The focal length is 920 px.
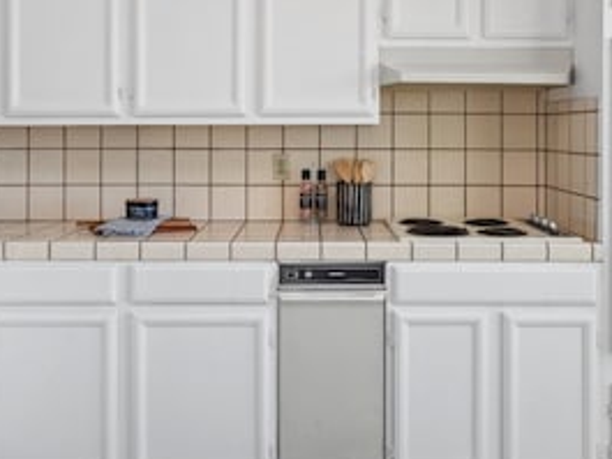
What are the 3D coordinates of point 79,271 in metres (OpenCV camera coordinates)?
(-0.74, 0.13, 3.13)

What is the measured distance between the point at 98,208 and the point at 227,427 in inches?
45.4

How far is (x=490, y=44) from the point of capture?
329cm

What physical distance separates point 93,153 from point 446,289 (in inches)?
62.9

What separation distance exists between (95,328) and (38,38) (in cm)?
108

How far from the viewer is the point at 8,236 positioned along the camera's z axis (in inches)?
129

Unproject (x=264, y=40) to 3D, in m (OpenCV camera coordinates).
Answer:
(-0.15, -0.69, 3.33)

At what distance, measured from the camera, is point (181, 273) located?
311 centimetres

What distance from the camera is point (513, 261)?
3.03 metres

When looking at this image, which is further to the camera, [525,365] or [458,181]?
[458,181]

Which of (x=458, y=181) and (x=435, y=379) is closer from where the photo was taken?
(x=435, y=379)

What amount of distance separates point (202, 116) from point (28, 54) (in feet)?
2.16

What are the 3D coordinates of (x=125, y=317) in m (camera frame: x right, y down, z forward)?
(-0.59, 0.29, 3.13)

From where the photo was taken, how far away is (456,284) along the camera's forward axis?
9.99 ft

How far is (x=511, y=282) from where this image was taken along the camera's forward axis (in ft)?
9.93

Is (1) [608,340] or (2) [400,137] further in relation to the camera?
(2) [400,137]

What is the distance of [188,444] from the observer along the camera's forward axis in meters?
3.16

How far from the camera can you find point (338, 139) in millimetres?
3738

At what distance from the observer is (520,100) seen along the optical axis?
368 centimetres

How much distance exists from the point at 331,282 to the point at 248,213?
80cm

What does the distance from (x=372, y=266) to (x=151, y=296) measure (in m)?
0.74
